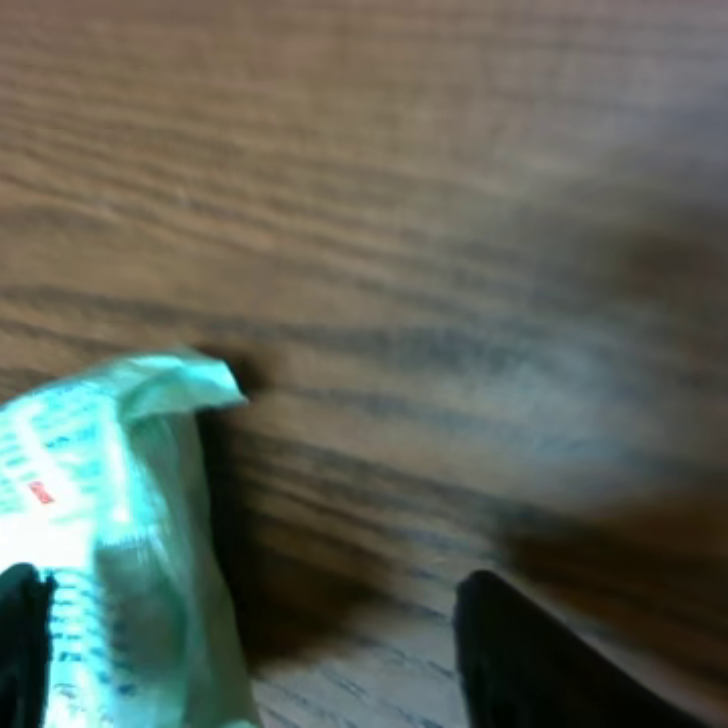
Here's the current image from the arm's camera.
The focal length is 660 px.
gripper-frame in-plane gripper move to the teal packet located at (94, 530) (cm; use signs: + is right and up)	(-2.6, 0.7)
forward reach from the gripper tips to the teal packet located at (94, 530) (cm)	0.7
